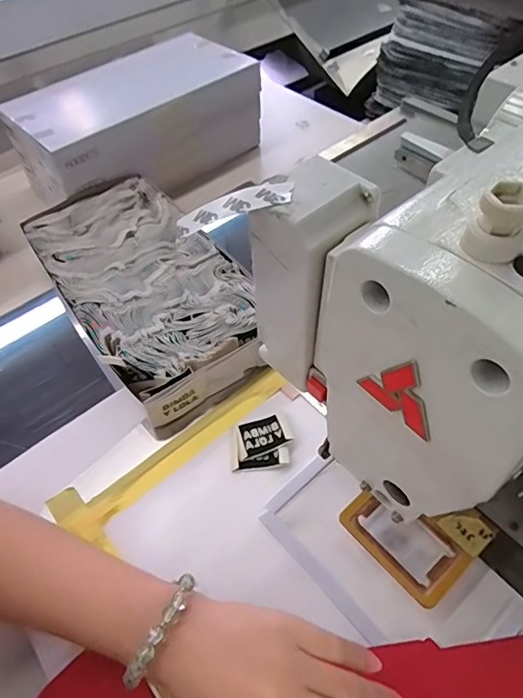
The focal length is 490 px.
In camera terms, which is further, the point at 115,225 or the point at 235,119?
the point at 235,119

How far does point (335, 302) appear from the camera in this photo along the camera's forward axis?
0.716ft

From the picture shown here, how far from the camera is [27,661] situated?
0.343m

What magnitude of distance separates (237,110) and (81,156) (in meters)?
0.240

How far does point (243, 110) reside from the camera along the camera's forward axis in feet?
2.230

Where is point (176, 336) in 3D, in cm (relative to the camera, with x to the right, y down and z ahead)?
(-7.8, -1.2, 44.6)

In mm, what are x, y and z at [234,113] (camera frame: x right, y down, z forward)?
(-38, -328, 674)

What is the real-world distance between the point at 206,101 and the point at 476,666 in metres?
0.638

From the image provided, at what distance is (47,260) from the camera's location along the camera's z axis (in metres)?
0.516

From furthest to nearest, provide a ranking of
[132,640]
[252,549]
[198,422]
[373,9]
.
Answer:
[373,9]
[198,422]
[252,549]
[132,640]

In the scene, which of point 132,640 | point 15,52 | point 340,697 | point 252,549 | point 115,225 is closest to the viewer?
point 340,697

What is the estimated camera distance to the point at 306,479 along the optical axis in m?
0.395

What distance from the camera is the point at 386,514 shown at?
0.379 m

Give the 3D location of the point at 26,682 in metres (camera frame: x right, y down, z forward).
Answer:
(-0.162, 0.230, 0.334)

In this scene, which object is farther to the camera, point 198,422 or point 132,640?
point 198,422

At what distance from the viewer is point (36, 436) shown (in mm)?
425

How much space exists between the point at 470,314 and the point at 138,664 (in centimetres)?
25.3

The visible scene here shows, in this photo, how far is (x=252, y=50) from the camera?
1276 millimetres

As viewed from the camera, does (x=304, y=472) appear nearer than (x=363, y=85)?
Yes

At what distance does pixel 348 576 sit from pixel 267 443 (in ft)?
0.386

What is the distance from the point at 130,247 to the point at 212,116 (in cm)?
24.7

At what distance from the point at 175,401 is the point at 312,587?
17.8 cm

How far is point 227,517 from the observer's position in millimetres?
377
